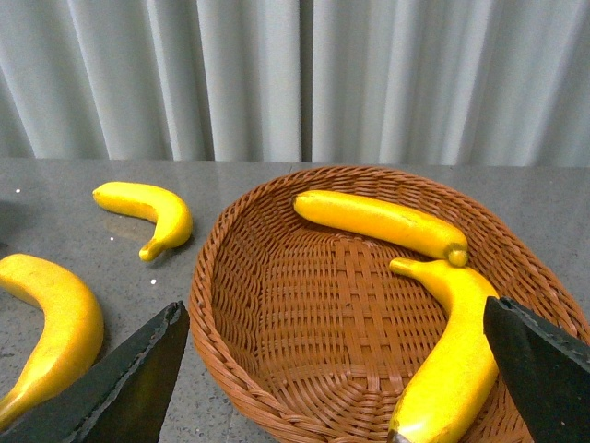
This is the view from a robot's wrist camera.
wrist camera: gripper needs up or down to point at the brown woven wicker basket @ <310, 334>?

down

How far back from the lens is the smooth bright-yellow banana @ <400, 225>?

14.4 in

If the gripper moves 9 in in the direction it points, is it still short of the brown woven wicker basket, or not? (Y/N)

N

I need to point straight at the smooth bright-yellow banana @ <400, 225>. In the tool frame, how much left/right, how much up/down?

3.8 in right and 4.4 in down

